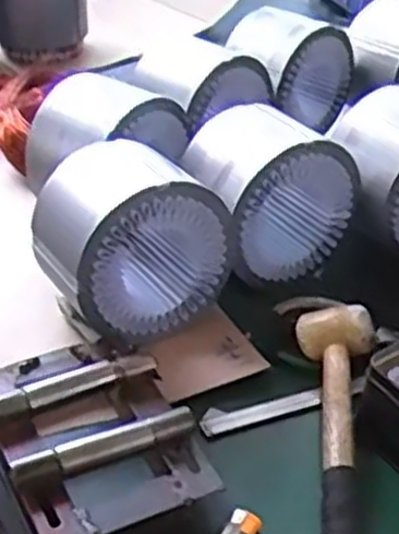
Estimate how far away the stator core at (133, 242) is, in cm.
75.5
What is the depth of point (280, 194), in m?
0.762
